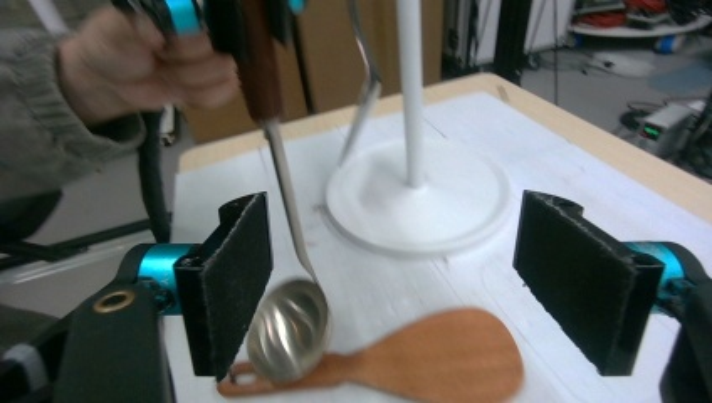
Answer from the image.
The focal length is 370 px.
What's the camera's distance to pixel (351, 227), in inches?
Close to 14.9 inches.

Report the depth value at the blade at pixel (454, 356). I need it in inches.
About 10.5 inches from the camera.

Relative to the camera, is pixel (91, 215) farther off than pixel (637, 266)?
yes

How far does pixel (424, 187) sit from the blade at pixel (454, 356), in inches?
It comes to 7.8 inches.

